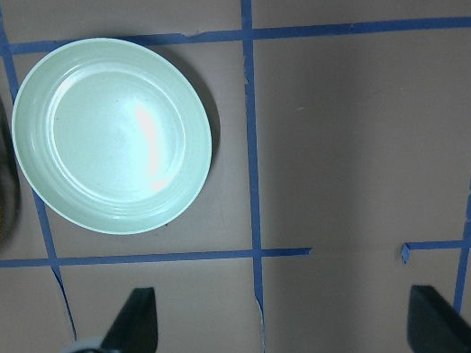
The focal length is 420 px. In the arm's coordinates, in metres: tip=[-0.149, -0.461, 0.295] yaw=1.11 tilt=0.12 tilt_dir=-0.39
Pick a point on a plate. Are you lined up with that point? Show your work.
Plate: pixel (111, 127)
Going straight down, the gripper lands at: (265, 140)
Error right in the picture ≈ -0.156 m
Error up in the picture ≈ 0.018 m
Picture right, in the arm's axes = (cos(yaw), sin(yaw)) = (cos(1.11), sin(1.11)) = (0.445, 0.896)
Picture up, in the arm's axes = (-sin(yaw), cos(yaw)) = (-0.896, 0.445)
Move = error right · picture right + error up · picture up = -0.156 · (0.445, 0.896) + 0.018 · (-0.896, 0.445) = (-0.086, -0.132) m
Goal = tip + move = (-0.149, -0.461) + (-0.086, -0.132) = (-0.235, -0.593) m
Distance to move = √((-0.086)² + (-0.132)²) = 0.158 m
Lined up (within 0.02 m)? 0.158 ≥ 0.02, so no
